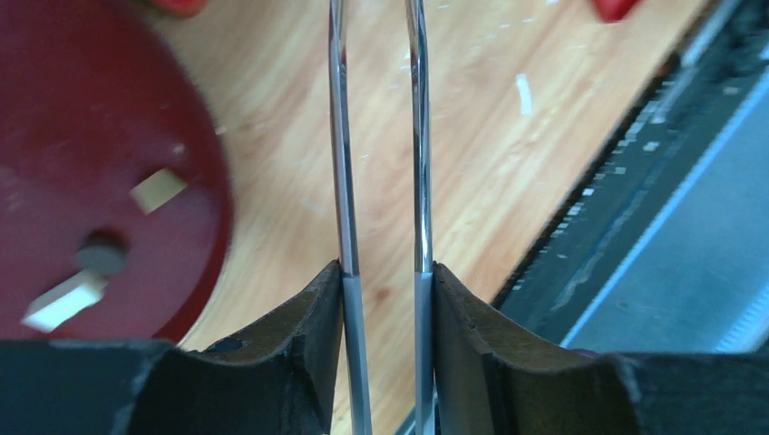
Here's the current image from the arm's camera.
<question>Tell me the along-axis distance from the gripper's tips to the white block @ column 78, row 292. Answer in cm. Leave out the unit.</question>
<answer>3</answer>
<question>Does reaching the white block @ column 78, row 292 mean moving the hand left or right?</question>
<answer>left</answer>
